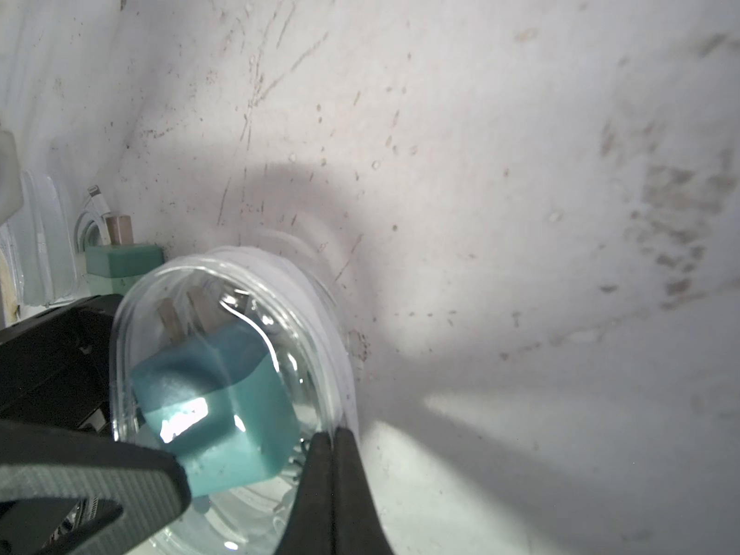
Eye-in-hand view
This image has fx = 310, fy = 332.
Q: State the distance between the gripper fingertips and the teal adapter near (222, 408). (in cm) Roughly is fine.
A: About 3 centimeters.
